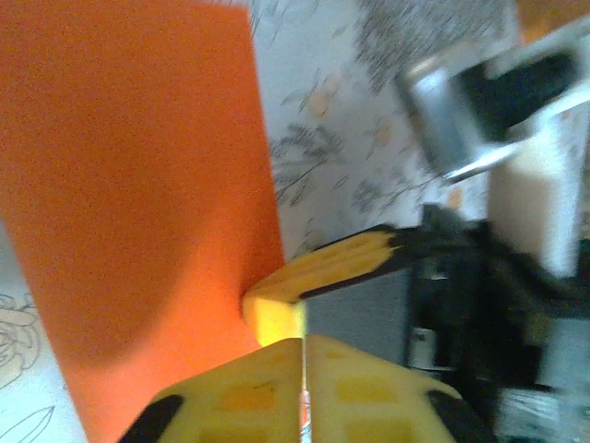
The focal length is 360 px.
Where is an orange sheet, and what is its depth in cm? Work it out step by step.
Pixel: (138, 209)
Edge pixels: (7, 228), (272, 191)
Span in the image = √((272 - 7)² + (228 - 191)²) = 268 px
True span ≈ 8.6 cm
Distance from the camera = focal length × true span / span in the image = 360 × 8.6 / 268 = 11.6 cm
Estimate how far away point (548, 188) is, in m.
0.103
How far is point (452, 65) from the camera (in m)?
0.099
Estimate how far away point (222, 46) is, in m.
0.124
